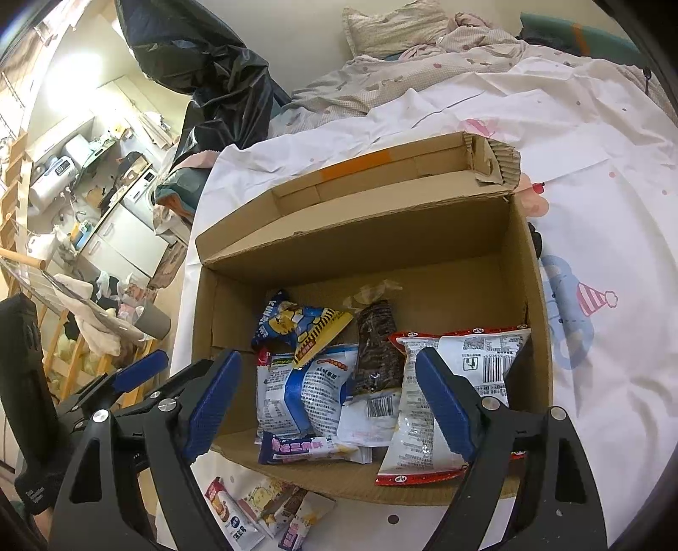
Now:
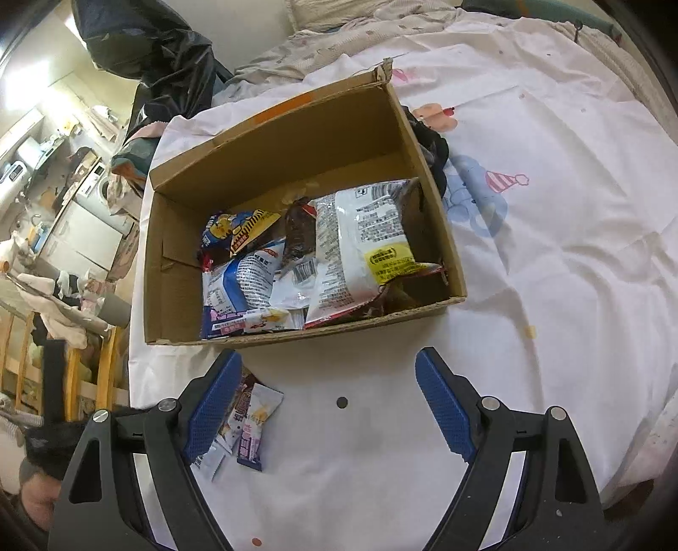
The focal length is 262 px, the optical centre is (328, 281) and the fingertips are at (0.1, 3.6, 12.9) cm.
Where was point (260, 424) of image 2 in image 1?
[308, 526]
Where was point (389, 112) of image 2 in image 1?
[503, 222]
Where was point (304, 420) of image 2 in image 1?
[353, 530]
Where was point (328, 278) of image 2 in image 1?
[411, 440]
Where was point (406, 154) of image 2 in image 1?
[516, 278]
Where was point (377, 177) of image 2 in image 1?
[473, 296]
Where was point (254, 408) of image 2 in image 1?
[305, 512]
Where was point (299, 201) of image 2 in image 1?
[378, 307]
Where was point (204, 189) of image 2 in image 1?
[262, 271]
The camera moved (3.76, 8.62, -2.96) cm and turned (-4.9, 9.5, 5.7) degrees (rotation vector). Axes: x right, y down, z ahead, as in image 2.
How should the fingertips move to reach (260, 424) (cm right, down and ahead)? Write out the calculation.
In image 1: (308, 526)
Lens distortion: too large to triangulate
Estimated depth: about 20.8 cm
Right of the camera: about -6.2 cm
Down from the camera: about 13.0 cm
From the fingertips = (right, down, depth) - fingertips = (-6.2, 13.0, 20.8) - (0.1, 3.6, 12.9) = (-6.3, 9.4, 7.9) cm
If I closed now, would that point be between the fingertips? no
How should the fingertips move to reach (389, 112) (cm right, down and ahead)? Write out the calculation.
In image 1: (503, 222)
Lens distortion: too large to triangulate
Estimated depth: about 19.6 cm
Right of the camera: about 5.5 cm
Down from the camera: about -15.4 cm
From the fingertips = (right, down, depth) - fingertips = (5.5, -15.4, 19.6) - (0.1, 3.6, 12.9) = (5.4, -19.0, 6.7) cm
If I closed now, would that point be between the fingertips? no
